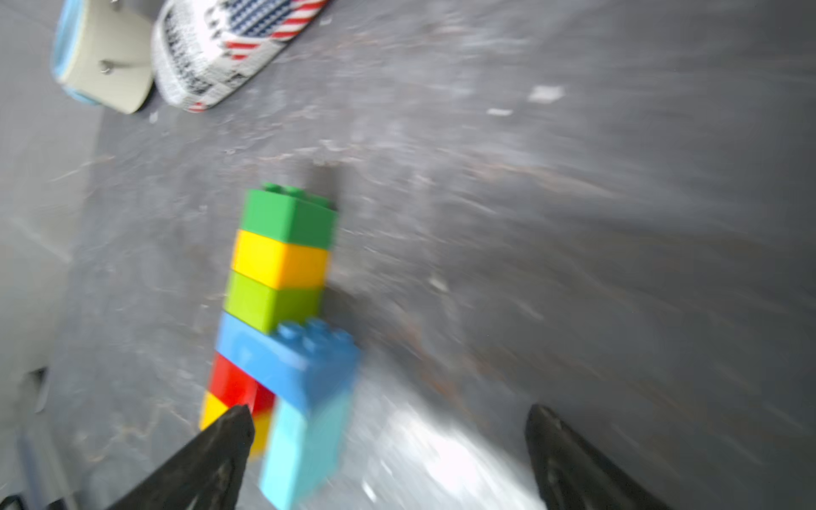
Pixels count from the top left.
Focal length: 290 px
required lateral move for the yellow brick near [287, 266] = left
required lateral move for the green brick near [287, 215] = left
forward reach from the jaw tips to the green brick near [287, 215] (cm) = 5.7
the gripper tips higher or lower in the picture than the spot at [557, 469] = higher
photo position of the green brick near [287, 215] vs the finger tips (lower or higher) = higher
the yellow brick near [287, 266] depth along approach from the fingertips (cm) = 5.1
